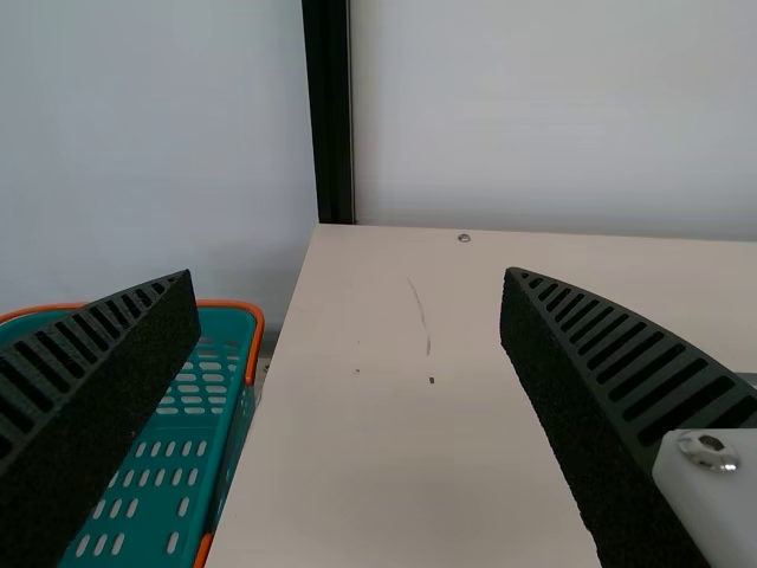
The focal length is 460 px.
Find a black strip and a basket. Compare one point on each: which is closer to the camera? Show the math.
Black strip: pixel (322, 50), depth: about 43.5 cm
Basket: pixel (161, 503), depth: about 49.6 cm
Comparison: 43.5 < 49.6
Closer to the camera: black strip
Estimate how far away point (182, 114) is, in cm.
50.6
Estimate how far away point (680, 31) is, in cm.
44.6
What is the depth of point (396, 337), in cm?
39.4
